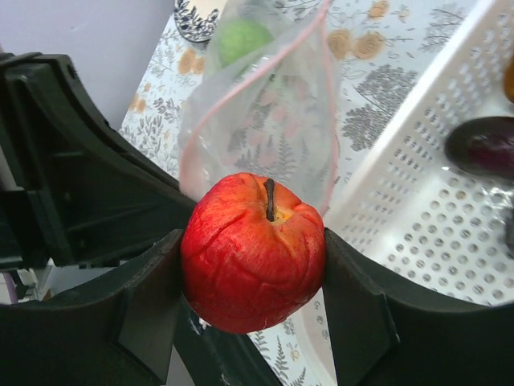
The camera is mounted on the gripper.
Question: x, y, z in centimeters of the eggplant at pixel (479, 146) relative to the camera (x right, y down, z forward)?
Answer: (15.6, -3.5, 21.9)

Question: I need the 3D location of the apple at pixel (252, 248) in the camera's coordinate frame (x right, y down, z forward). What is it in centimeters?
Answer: (-0.2, 1.8, 10.9)

